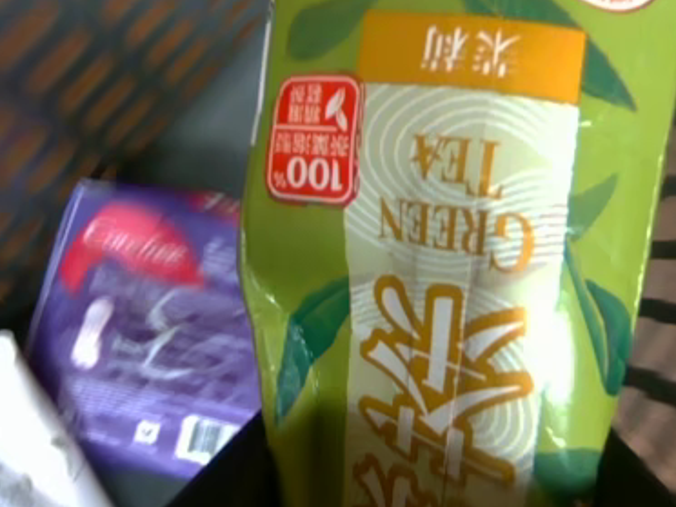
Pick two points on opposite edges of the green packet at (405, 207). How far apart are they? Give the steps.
Physical size ≈ 4.8 cm
Edges: (247, 187), (647, 239)
Size in pixels = √((647 - 247)² + (239 - 187)²) = 403 px
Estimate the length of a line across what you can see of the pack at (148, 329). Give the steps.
Physical size ≈ 12.2 cm
Edges: (133, 466), (165, 193)
Size in pixels = √((165 - 133)² + (466 - 193)²) = 275 px
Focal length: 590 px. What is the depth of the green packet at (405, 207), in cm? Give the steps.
Distance from the camera = focal length · physical size / size in pixels = 590 · 4.8 / 403 = 7.0 cm
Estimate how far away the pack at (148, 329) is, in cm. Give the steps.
Distance from the camera = focal length · physical size / size in pixels = 590 · 12.2 / 275 = 26.2 cm
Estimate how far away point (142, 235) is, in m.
0.262
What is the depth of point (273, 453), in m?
0.073
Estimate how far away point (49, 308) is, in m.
0.252
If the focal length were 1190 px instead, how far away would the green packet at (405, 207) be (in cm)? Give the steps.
Distance from the camera = focal length · physical size / size in pixels = 1190 · 4.8 / 403 = 14.2 cm
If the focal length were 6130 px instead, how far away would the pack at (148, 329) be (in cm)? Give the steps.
Distance from the camera = focal length · physical size / size in pixels = 6130 · 12.2 / 275 = 271.9 cm
